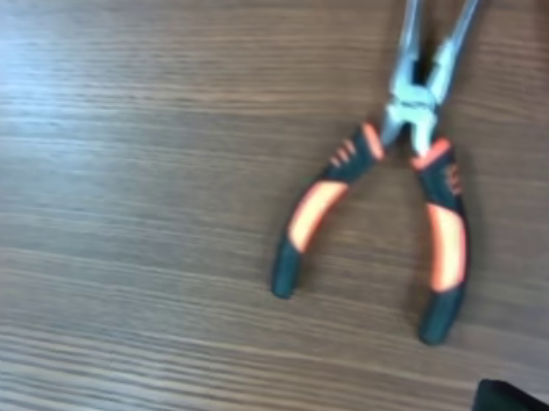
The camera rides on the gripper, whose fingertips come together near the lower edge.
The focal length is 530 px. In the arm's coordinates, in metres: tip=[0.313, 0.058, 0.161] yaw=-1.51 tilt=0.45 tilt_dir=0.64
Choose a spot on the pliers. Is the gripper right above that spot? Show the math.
Pliers: pixel (418, 97)
Where the gripper would land: (301, 264)
Error right in the image ≈ 0.050 m
Error up in the image ≈ 0.075 m
Image right, in the arm's axes = (cos(yaw), sin(yaw)) = (cos(-1.51), sin(-1.51)) = (0.061, -0.998)
Image up, in the arm's axes = (-sin(yaw), cos(yaw)) = (0.998, 0.061)
Move = error right × image right + error up × image up = 0.050 × (0.061, -0.998) + 0.075 × (0.998, 0.061) = (0.078, -0.045) m
Target = tip + move = (0.313, 0.058) + (0.078, -0.045) = (0.391, 0.013) m
Distance to move = √(0.078² + (-0.045)²) = 0.090 m
Lined up (within 0.02 m)? 0.090 ≥ 0.02, so no
